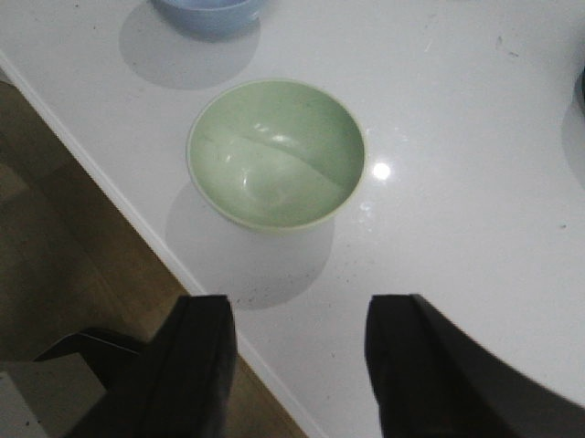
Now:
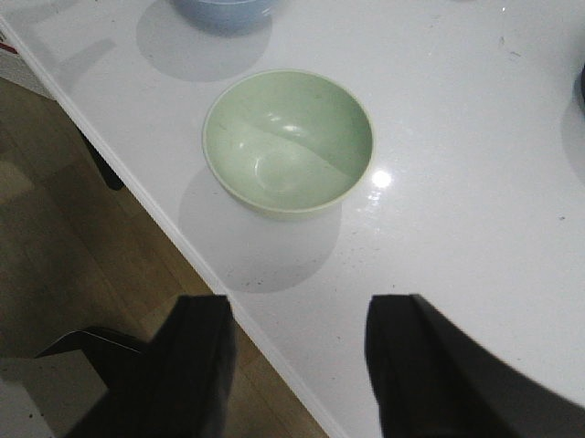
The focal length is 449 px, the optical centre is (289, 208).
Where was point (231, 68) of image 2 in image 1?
[219, 75]
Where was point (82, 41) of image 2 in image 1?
[65, 49]
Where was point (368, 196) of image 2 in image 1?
[363, 207]
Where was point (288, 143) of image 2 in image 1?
[278, 154]
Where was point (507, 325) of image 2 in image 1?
[506, 340]
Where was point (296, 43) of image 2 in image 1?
[286, 46]
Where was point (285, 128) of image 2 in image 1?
[275, 138]
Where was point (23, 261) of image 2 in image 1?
[20, 263]
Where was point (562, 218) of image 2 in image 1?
[562, 226]
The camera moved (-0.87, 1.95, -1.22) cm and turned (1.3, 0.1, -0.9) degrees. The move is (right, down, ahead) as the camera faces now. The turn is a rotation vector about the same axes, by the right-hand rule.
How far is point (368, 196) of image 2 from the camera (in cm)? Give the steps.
Match in image 1: (363, 207)
Lens distortion: small
With the camera's turn undone = (363, 207) rotated by (-1.3, -0.1, 0.9) degrees = (362, 218)
Parallax in y = 218 - 196 = 22 px
Pixels from centre = 218 - 208 = 10 px
Depth = (focal length × move down - pixels from centre × move ahead) / parallax = (449 × 1.95 - 10 × (-1.22)) / 22 = (875.55 - (-12.2)) / 22 = 887.75 / 22 = 40.4 cm
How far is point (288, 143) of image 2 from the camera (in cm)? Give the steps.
Match in image 1: (278, 154)
Lens distortion: small
With the camera's turn undone = (278, 154) rotated by (-1.3, -0.1, 0.9) degrees = (278, 164)
Parallax in y = 164 - 143 = 21 px
Pixels from centre = 164 - 208 = -44 px
Depth = (focal length × move down - pixels from centre × move ahead) / parallax = (449 × 1.95 - (-44) × (-1.22)) / 21 = (875.55 - 53.68) / 21 = 821.87 / 21 = 39.1 cm
